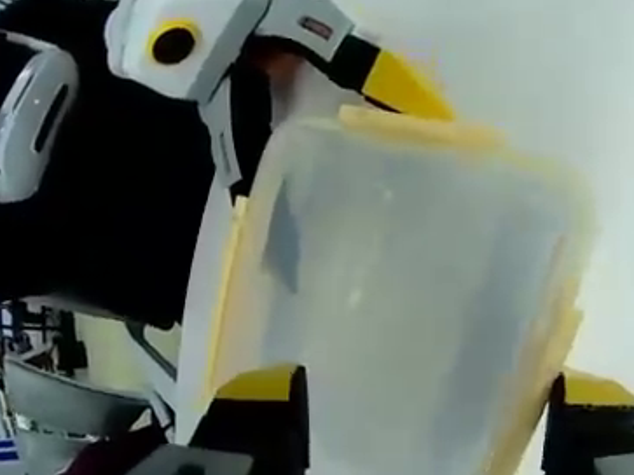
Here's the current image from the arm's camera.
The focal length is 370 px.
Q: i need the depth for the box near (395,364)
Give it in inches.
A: roughly 7.9in
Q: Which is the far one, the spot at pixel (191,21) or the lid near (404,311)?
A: the lid near (404,311)
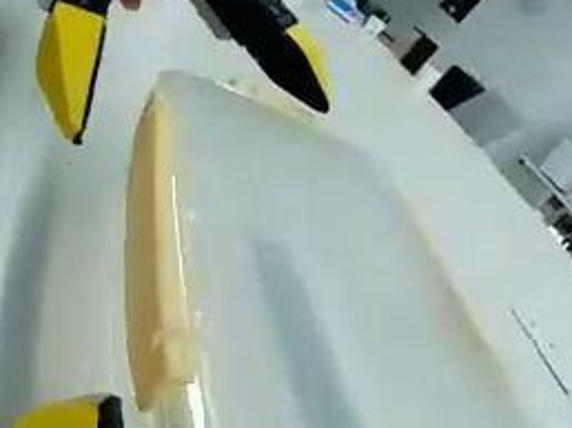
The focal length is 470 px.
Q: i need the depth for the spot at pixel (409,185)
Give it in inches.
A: roughly 22.7in
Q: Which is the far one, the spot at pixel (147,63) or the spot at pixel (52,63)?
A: the spot at pixel (147,63)
